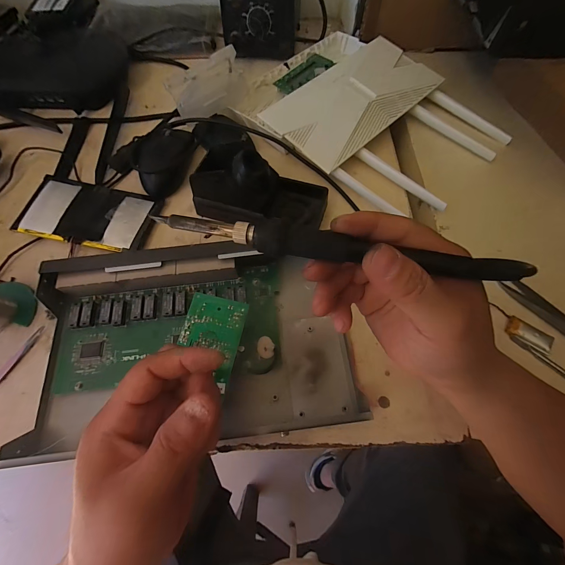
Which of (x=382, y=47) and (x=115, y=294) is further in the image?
(x=382, y=47)

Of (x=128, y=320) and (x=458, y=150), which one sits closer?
(x=128, y=320)

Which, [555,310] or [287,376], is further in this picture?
[555,310]

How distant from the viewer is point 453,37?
44.3 centimetres

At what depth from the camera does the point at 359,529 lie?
0.540m

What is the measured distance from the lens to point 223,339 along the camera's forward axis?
0.816ft

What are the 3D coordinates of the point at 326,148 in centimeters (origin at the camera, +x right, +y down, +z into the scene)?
(5.4, -16.4, 35.1)

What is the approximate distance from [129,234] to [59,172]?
151mm

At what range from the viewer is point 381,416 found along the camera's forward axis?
0.849 feet

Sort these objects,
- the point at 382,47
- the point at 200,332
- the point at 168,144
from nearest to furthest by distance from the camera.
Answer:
the point at 200,332 → the point at 168,144 → the point at 382,47

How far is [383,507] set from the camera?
1.806ft

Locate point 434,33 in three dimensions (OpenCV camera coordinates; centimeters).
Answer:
(23.9, -39.1, 45.2)

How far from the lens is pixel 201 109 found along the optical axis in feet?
1.239

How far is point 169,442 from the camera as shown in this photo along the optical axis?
13.7cm

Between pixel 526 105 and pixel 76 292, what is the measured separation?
2.018 ft

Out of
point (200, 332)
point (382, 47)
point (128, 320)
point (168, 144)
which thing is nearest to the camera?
point (200, 332)

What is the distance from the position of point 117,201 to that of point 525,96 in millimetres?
567

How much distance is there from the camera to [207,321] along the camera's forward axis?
25.4cm

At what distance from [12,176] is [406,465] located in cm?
80.3

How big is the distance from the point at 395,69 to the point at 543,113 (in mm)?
205

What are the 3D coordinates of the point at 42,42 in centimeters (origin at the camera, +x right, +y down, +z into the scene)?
(-37.3, -37.5, 44.7)

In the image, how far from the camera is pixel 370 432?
0.253 meters

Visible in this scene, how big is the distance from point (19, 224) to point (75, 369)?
0.623 ft
